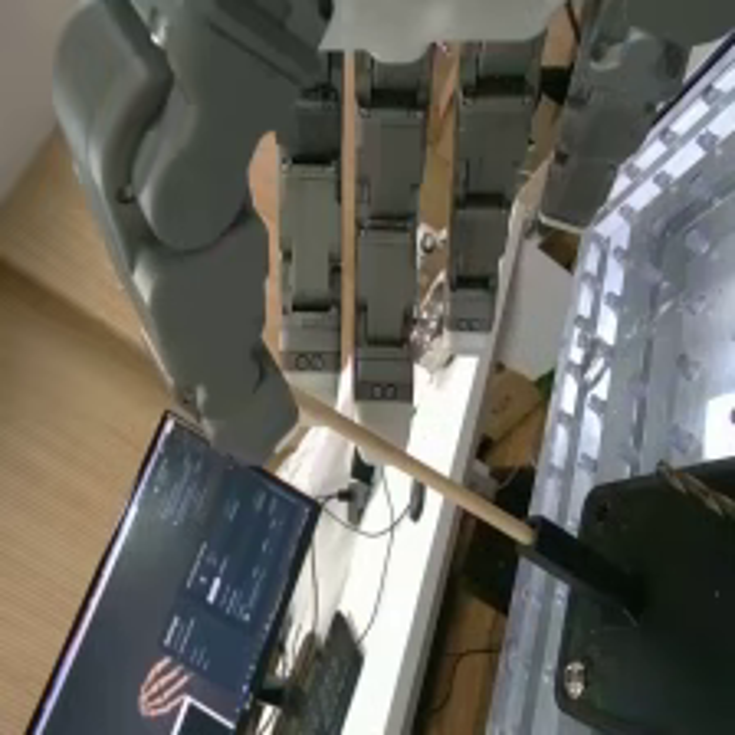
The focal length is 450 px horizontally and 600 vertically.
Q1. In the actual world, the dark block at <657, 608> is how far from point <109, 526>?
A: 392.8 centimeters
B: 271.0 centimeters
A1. B

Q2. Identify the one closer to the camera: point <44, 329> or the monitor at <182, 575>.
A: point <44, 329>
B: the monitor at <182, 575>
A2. B

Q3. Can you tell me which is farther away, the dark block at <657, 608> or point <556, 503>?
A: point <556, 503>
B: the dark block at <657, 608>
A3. A

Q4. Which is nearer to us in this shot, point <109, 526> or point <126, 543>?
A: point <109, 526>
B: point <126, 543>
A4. B

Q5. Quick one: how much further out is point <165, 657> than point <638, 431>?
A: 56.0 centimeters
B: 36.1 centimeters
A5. A

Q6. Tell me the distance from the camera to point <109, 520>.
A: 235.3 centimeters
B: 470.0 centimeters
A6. A

